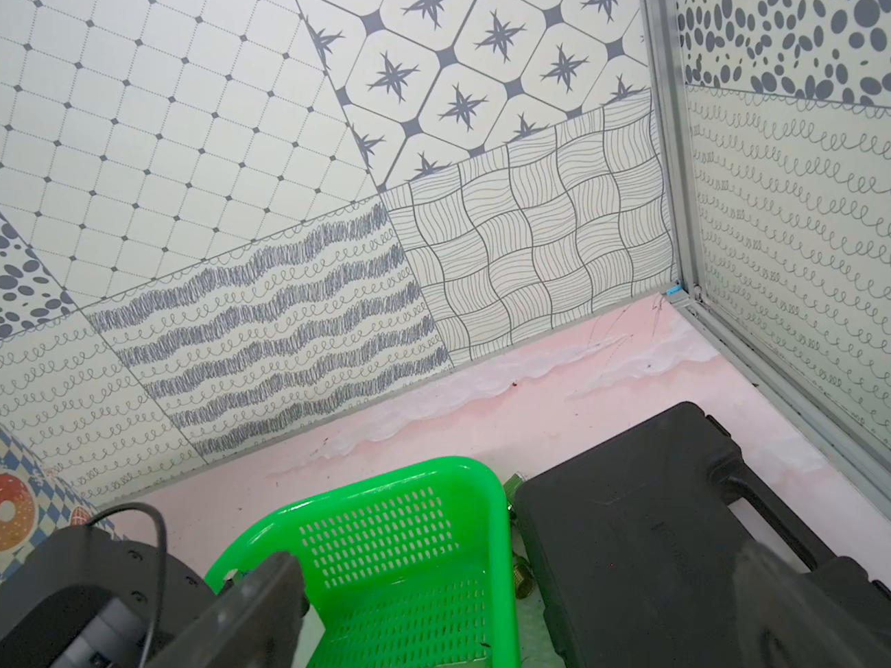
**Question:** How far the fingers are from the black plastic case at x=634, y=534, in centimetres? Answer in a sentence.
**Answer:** Right now, the black plastic case at x=634, y=534 is 27.7 cm from the gripper tips.

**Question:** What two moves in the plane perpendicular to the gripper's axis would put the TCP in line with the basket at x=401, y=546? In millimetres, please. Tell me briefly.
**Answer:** You'd move 104 mm to the left and 286 mm down.

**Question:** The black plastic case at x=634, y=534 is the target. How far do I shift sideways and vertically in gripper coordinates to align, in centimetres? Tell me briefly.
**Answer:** Shift 8.8 cm to the right and 20.1 cm down.

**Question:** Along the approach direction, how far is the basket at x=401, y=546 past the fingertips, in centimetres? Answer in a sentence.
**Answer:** In the pointing direction, the distance still to close between the jaws and the basket at x=401, y=546 is 22.5 cm.

